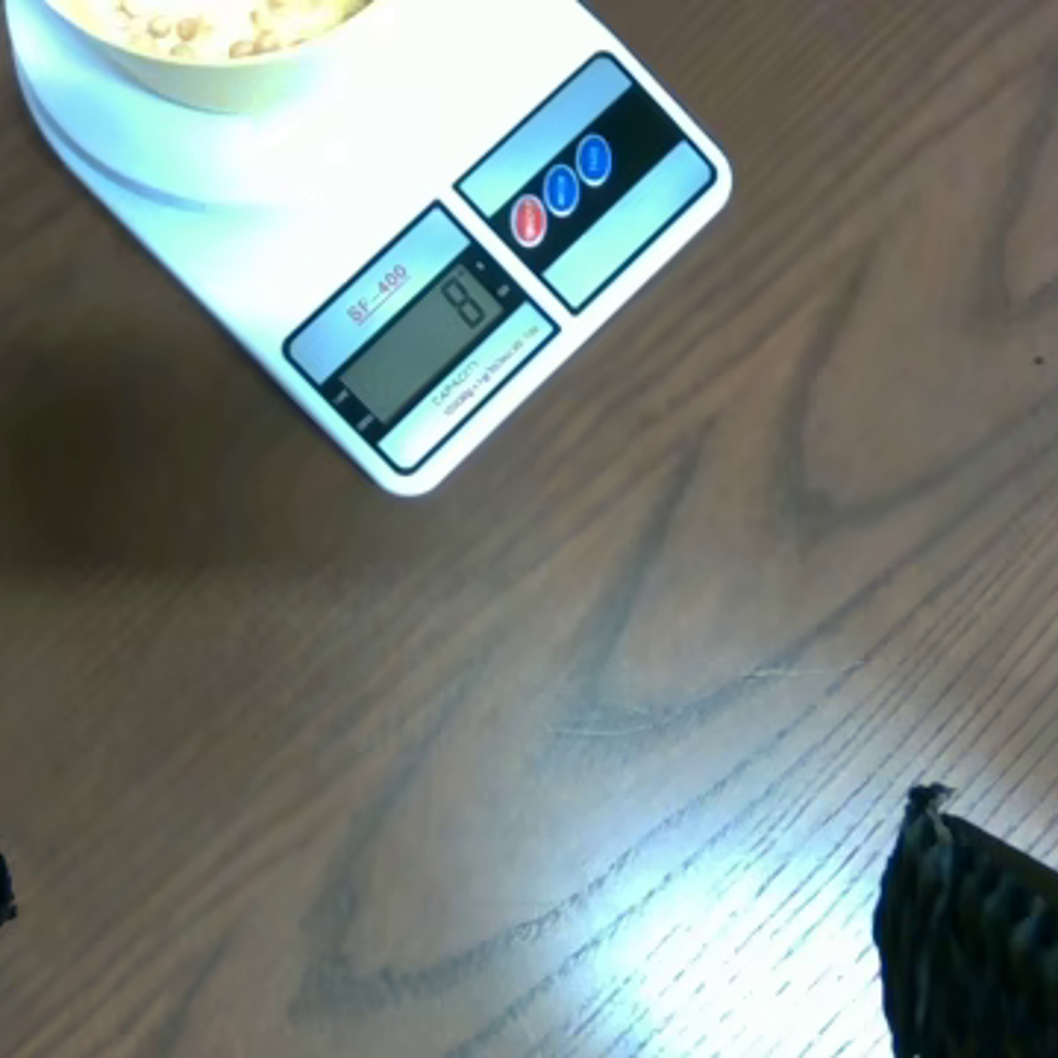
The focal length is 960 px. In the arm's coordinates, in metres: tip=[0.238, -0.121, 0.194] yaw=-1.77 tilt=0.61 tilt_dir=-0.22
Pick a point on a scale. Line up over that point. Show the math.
Scale: at (471, 295)
Spot straight below the gripper: (437, 736)
Offset right in the image ≈ 0.010 m
Offset up in the image ≈ 0.133 m
Image right, in the arm's axes = (cos(yaw), sin(yaw)) = (cos(-1.77), sin(-1.77)) = (-0.198, -0.980)
Image up, in the arm's axes = (-sin(yaw), cos(yaw)) = (0.980, -0.198)
Move = offset right × image right + offset up × image up = 0.010 × (-0.198, -0.980) + 0.133 × (0.980, -0.198) = (0.128, -0.036) m
New position = tip + move = (0.238, -0.121) + (0.128, -0.036) = (0.366, -0.157) m
Length of the move = √(0.128² + (-0.036)²) = 0.133 m
Lined up already (within 0.02 m)? 0.133 ≥ 0.02, so no
